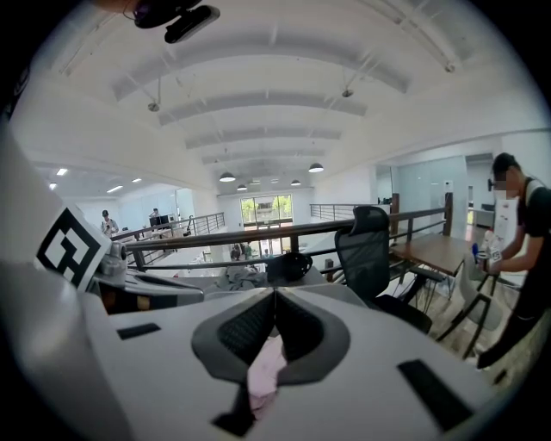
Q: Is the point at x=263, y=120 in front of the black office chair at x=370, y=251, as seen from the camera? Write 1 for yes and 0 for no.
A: 0
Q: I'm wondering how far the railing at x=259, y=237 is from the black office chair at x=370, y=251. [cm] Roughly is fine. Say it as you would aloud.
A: seventy-five centimetres
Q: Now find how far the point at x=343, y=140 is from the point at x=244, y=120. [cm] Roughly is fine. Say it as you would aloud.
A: three hundred thirty-nine centimetres
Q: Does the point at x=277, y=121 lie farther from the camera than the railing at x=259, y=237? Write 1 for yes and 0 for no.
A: 1
